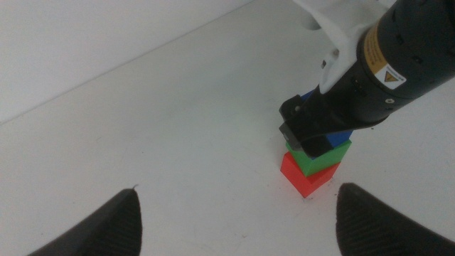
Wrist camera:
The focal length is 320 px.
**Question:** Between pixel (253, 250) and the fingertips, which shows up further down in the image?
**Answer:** In the image, pixel (253, 250) appears further down.

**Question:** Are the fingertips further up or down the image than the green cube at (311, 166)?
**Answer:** The fingertips are further down in the image.

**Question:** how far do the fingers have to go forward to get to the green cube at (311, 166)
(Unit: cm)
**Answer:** About 23.2 centimetres, forward only.

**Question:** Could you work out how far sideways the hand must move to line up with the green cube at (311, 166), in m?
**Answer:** Best guess: 0.094 metres right.

